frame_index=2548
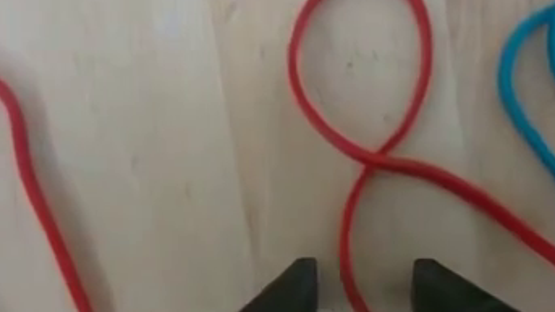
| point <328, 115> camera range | 10cm |
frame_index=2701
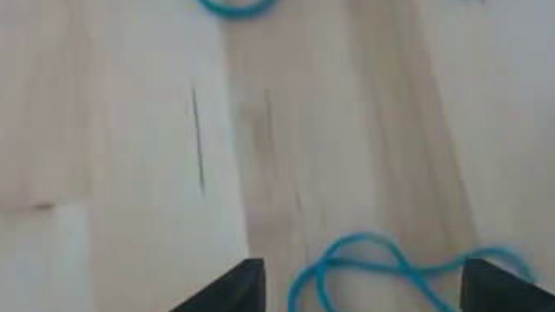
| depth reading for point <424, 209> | 17cm |
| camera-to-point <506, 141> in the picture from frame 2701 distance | 18cm |
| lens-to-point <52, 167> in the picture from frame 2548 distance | 10cm |
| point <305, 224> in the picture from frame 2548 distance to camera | 10cm |
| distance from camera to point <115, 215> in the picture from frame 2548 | 10cm |
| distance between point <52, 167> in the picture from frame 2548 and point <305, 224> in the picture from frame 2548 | 5cm |
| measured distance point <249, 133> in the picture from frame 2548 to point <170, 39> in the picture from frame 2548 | 2cm |
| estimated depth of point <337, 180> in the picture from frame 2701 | 17cm |
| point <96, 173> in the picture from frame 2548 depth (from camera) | 10cm |
